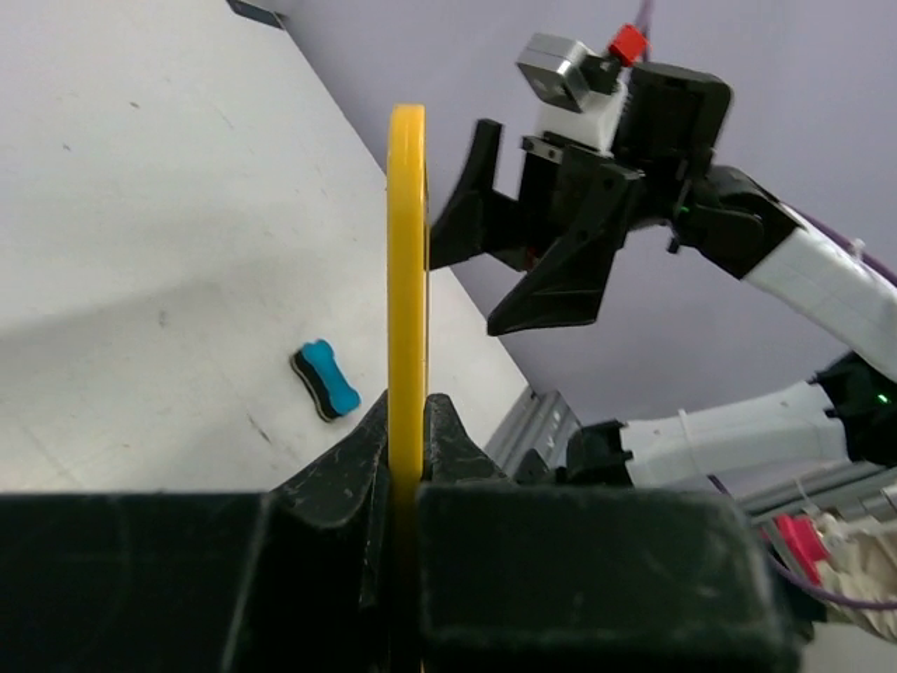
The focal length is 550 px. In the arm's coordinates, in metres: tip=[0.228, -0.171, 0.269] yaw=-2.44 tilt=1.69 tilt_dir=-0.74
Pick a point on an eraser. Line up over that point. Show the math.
Eraser: at (316, 365)
Going straight down, the gripper lands at: (37, 649)
Offset right in the picture ≈ 0.090 m
Offset up in the picture ≈ 0.252 m
Picture right, in the arm's axes = (cos(yaw), sin(yaw)) = (cos(-2.44), sin(-2.44)) = (-0.764, -0.645)
Picture up, in the arm's axes = (-sin(yaw), cos(yaw)) = (0.645, -0.764)
Move = offset right × picture right + offset up × picture up = 0.090 × (-0.764, -0.645) + 0.252 × (0.645, -0.764) = (0.094, -0.251) m
Target = tip + move = (0.228, -0.171) + (0.094, -0.251) = (0.322, -0.422) m
Length of the move = √(0.094² + (-0.251)²) = 0.268 m
Lined up before moving (within 0.02 m)? 0.268 ≥ 0.02, so no
